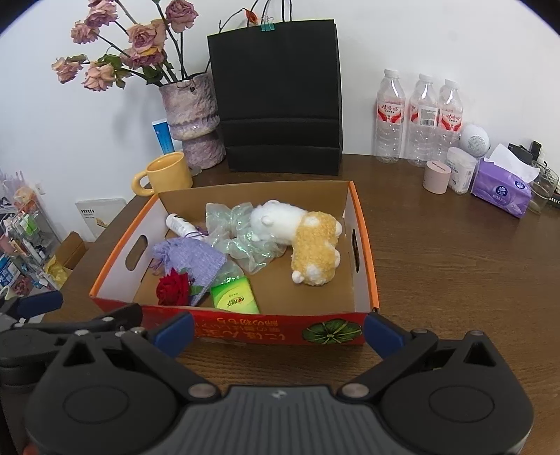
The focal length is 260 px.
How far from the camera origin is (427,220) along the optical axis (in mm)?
400

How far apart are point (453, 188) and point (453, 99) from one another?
206mm

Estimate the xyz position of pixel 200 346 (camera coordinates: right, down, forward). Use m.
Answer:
(-0.093, 0.110, 0.284)

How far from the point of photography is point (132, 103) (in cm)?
61.7

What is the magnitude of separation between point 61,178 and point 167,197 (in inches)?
42.09

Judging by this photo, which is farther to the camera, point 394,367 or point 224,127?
point 224,127

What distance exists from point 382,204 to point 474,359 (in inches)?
16.15

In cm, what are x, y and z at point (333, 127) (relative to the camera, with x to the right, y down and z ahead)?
(10.3, -24.1, 45.2)

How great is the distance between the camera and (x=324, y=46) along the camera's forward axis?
341 mm

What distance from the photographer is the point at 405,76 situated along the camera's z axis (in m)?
0.43

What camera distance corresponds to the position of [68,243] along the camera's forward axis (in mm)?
1122

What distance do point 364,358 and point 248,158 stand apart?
0.47 m

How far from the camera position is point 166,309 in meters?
0.24

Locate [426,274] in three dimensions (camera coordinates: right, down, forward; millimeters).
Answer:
(204, 30, 320)

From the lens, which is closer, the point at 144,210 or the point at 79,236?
the point at 144,210

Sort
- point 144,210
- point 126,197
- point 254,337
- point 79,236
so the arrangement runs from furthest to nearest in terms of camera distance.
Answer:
point 79,236
point 126,197
point 144,210
point 254,337

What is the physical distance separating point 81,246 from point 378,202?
154.9 centimetres

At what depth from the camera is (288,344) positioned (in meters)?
0.28

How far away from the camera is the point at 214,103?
1.757ft

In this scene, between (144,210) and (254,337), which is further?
(144,210)

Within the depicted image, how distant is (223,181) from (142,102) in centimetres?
41.4

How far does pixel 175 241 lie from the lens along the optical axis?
37.1 centimetres

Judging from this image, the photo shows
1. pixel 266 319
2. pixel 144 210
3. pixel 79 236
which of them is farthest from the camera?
pixel 79 236
